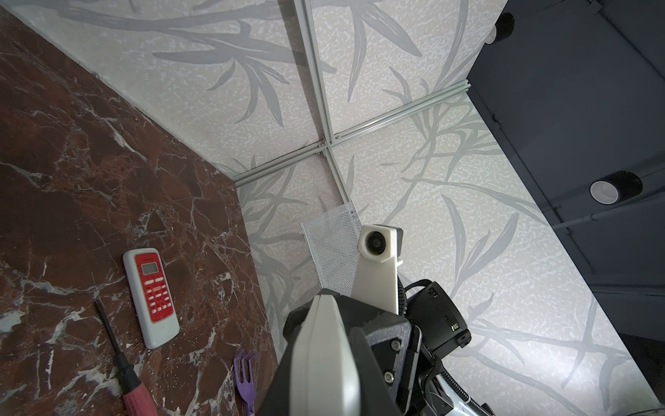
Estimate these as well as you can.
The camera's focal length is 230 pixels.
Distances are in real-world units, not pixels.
Operator: Estimate the distance that separates the spot at pixel (387, 314) and the spot at pixel (488, 18).
Robot: 85.2 cm
Operator: When you look at this photo, can you tell me which of the two, the spot at pixel (128, 78) or the spot at pixel (305, 353), is positioned farther away from the camera that took it?
Robot: the spot at pixel (128, 78)
Operator: Which object, the spot at pixel (387, 314) or the spot at pixel (416, 238), has more distance to the camera?
Robot: the spot at pixel (416, 238)
